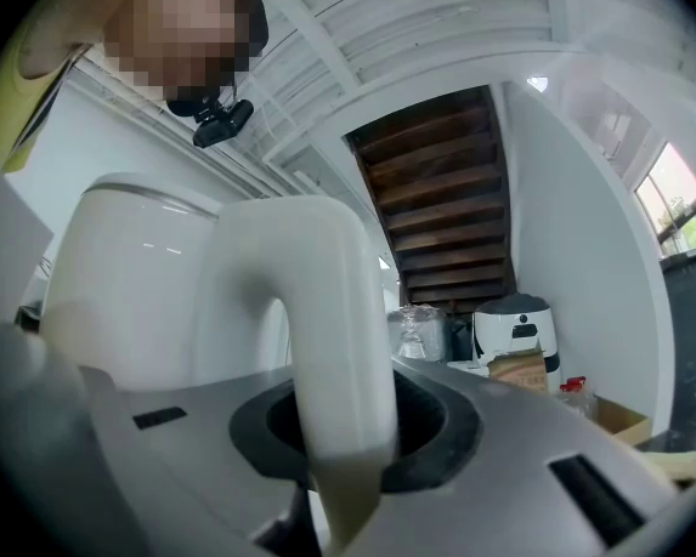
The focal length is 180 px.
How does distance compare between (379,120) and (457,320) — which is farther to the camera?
(457,320)

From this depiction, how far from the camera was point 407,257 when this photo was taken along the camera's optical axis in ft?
7.214

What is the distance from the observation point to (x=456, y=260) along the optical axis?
185.7 cm

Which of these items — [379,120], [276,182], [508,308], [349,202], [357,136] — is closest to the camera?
[508,308]

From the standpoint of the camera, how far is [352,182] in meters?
1.893

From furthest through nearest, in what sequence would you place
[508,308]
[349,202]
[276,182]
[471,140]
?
[349,202], [276,182], [471,140], [508,308]

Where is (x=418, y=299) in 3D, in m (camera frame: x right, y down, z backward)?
(0.974, 0.292, -2.423)

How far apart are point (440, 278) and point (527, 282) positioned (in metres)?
1.002

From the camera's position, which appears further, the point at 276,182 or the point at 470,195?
the point at 276,182

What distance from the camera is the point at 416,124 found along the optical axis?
1.192m

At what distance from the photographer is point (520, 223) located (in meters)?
1.380

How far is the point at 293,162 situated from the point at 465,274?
244.1 cm

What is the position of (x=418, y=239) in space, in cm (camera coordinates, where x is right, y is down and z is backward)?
(78.5, -43.3, -192.4)

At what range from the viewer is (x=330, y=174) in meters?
2.041

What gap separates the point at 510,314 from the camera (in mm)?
930

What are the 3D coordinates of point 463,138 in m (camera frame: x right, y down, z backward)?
(0.981, -1.200, -1.156)

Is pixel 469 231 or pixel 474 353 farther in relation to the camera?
pixel 469 231

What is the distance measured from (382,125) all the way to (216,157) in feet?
5.511

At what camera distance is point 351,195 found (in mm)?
2362

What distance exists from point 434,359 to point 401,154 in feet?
5.943

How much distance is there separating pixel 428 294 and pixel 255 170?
102.55 inches

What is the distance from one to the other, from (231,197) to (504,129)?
295.6 cm

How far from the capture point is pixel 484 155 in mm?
1156
